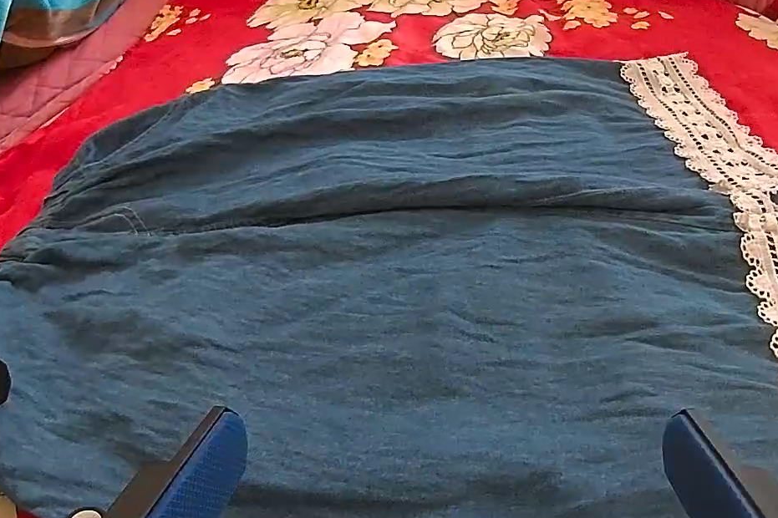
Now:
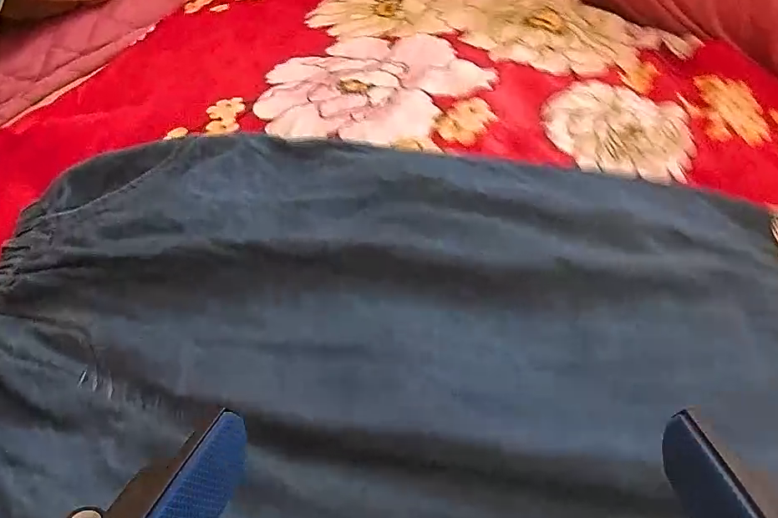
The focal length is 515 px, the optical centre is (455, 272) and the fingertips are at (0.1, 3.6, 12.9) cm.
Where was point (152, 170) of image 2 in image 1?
[156, 123]
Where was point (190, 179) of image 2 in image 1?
[186, 117]
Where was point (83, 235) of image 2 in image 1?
[114, 162]
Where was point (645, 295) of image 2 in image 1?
[510, 115]
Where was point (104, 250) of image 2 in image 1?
[134, 161]
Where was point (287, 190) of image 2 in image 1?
[255, 112]
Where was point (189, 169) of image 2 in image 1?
[184, 114]
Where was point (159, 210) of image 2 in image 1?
[168, 136]
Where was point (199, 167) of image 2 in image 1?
[191, 111]
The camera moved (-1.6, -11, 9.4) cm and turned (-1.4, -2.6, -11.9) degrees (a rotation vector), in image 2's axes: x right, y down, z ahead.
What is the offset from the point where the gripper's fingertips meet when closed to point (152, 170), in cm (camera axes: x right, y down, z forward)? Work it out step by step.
In image 1: (156, 123)
Lens distortion: too large to triangulate
Estimated depth ≈ 24.9 cm
Right of the camera ≈ -17.0 cm
Down from the camera ≈ -5.7 cm
Offset = (right, down, depth) − fingertips = (-17.0, -5.7, 24.9) − (0.1, 3.6, 12.9) = (-17.1, -9.3, 12.0) cm
Between the fingers? no
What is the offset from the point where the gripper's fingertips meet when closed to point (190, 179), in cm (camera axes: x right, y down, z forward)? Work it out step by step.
In image 1: (186, 117)
Lens distortion: too large to triangulate
Estimated depth ≈ 24.1 cm
Right of the camera ≈ -13.9 cm
Down from the camera ≈ -4.9 cm
Offset = (right, down, depth) − fingertips = (-13.9, -4.9, 24.1) − (0.1, 3.6, 12.9) = (-14.0, -8.5, 11.2) cm
Between the fingers? no
